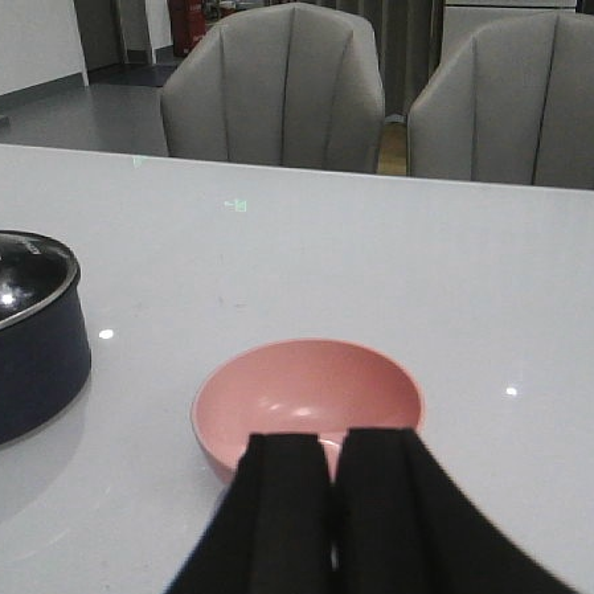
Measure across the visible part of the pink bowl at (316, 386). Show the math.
Physical size ≈ 13.5 cm
Opposite edges: (192, 415), (421, 398)
Apparent size = √((421 − 192)² + (415 − 398)²) = 230 px
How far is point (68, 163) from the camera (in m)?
0.980
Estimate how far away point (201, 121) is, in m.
1.405
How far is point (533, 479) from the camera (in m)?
0.404
